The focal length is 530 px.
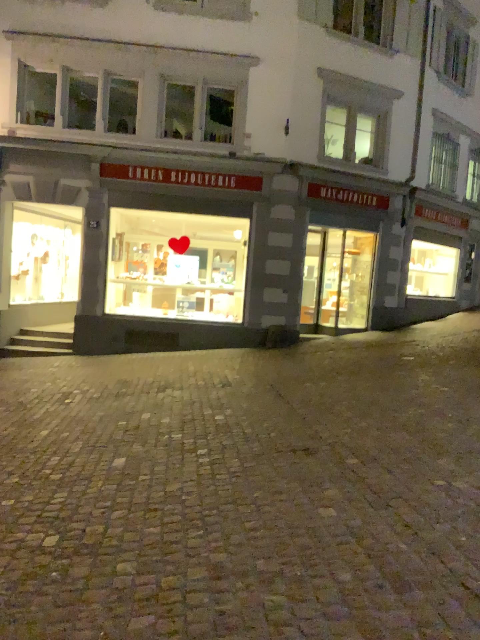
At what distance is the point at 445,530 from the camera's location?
8.77ft

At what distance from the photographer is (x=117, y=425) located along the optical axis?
190 inches

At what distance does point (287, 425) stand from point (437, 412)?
1.43 m

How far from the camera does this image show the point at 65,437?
4500 millimetres

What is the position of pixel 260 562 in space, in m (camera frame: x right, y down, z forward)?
(0.10, 1.15, 2.45)

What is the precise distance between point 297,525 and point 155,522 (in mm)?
775

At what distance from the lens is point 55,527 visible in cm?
291

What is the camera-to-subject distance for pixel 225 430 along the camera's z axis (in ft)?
15.3

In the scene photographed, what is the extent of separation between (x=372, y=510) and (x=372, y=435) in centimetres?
147

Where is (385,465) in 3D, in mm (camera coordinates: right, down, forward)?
(1000, 1041, 3648)

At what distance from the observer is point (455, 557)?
241cm

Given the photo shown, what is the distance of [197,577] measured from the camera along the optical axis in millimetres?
2344

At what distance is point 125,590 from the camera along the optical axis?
2277 millimetres

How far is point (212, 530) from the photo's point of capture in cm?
280

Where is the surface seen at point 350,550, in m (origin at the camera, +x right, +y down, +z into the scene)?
(0.52, 1.12, 2.52)
